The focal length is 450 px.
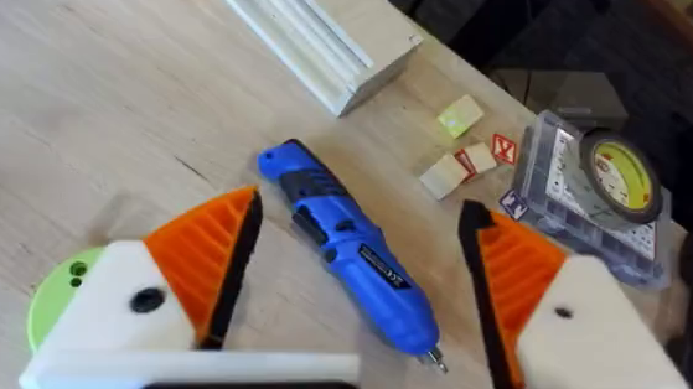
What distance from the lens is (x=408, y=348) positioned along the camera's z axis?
348 mm

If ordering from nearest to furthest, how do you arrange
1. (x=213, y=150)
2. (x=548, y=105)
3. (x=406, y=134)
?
(x=213, y=150) < (x=406, y=134) < (x=548, y=105)

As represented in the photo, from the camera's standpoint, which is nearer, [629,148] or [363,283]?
[363,283]

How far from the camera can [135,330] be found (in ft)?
0.366

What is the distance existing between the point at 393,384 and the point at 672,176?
2305mm

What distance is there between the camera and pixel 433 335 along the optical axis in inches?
13.73

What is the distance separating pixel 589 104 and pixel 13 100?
6.724 feet

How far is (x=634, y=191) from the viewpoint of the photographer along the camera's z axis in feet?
1.604

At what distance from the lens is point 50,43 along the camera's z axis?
1.197 feet

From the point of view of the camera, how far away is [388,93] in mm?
478

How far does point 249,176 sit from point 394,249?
0.472ft

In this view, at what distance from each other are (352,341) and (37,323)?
21.4 centimetres

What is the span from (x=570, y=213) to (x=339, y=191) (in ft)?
0.833

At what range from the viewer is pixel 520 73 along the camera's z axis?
1.782 m

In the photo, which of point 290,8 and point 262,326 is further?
point 290,8

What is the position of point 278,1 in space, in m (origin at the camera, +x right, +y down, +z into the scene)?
(-0.065, -0.185, 0.430)

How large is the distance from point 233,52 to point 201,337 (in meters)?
0.362

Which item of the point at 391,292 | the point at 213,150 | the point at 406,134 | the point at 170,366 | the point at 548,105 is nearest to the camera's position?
the point at 170,366

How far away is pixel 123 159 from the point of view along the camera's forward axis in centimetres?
35.2

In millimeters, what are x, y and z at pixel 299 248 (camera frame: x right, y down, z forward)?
(-39, 45, 378)

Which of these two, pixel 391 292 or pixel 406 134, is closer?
pixel 391 292

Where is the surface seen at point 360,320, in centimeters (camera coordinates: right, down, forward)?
(1.1, 10.3, 37.5)

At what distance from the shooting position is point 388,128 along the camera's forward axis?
461 millimetres
